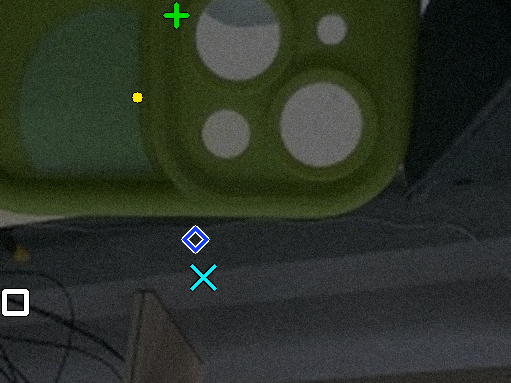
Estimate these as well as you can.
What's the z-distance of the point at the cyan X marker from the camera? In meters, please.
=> 1.75m
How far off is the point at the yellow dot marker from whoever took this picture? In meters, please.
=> 0.08m
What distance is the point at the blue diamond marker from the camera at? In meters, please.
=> 1.61m
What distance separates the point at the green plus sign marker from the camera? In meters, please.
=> 0.08m
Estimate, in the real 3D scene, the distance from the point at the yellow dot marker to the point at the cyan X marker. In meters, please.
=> 1.70m
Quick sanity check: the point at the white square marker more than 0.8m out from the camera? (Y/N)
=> Y
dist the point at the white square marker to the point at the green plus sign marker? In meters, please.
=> 1.95m
